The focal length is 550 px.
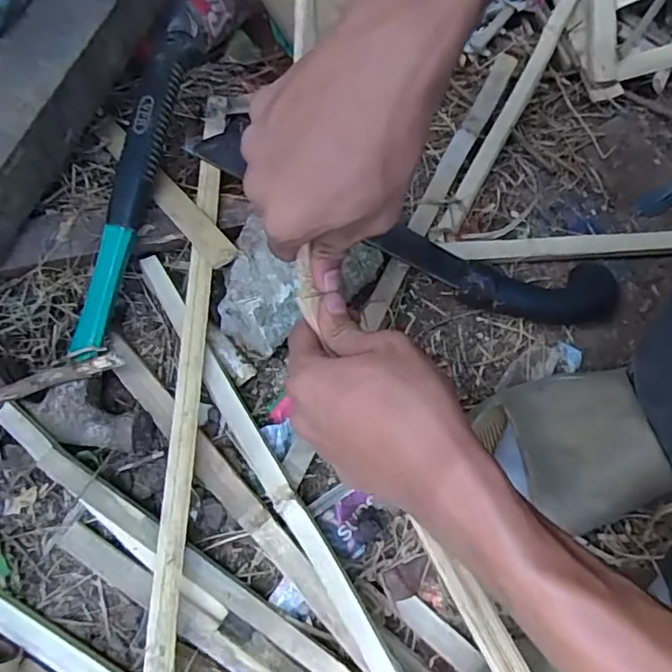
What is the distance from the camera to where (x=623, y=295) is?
49.0cm

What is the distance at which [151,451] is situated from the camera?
0.401 m

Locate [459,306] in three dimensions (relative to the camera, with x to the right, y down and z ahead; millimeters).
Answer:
(105, -26, 465)

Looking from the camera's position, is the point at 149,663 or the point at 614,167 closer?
the point at 149,663

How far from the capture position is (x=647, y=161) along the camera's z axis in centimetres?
54.6

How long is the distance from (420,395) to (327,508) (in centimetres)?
19.3

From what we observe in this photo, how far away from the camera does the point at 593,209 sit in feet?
1.704

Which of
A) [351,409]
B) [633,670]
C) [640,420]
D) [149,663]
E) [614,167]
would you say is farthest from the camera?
[614,167]

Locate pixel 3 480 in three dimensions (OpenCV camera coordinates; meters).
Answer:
(-0.232, 0.101, 0.382)

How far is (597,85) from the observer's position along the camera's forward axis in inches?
22.69

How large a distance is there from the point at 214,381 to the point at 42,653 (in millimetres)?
203

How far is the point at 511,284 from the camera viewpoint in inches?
17.50

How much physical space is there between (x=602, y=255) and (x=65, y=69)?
0.461m

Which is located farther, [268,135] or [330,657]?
[330,657]

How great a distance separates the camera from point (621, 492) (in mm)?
360

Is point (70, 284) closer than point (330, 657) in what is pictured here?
No

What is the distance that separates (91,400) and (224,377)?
9.7 centimetres

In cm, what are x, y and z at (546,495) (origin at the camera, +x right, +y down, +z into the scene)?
(14.1, 10.7, 36.5)

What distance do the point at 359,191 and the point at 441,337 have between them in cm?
22.6

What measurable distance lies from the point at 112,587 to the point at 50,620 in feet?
0.135

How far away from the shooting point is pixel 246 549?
0.395 meters

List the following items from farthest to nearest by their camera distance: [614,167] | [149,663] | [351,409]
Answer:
[614,167] → [149,663] → [351,409]

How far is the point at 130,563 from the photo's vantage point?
373mm
